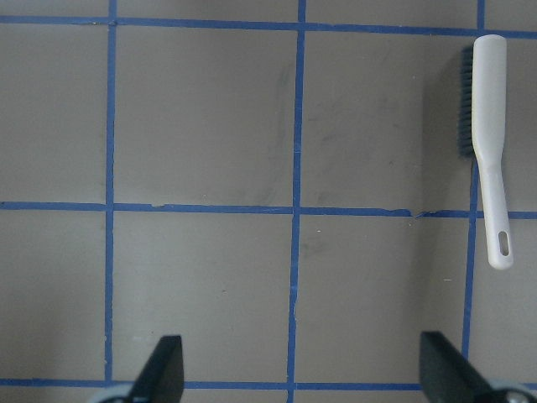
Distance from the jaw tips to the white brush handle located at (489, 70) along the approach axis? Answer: 12.5in
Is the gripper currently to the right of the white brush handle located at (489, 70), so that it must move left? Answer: no
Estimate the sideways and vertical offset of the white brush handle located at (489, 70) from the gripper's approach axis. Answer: right: 9.5in, up: 7.1in
